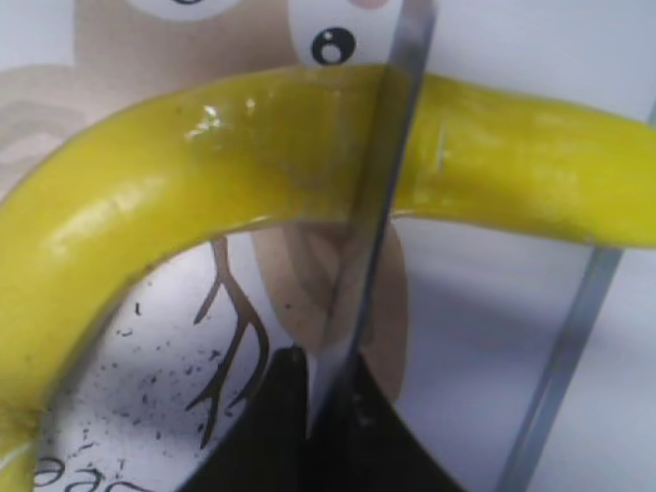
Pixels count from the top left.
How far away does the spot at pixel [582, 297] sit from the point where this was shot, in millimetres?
168
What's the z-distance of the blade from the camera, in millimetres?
125
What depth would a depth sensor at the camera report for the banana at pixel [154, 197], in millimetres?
119
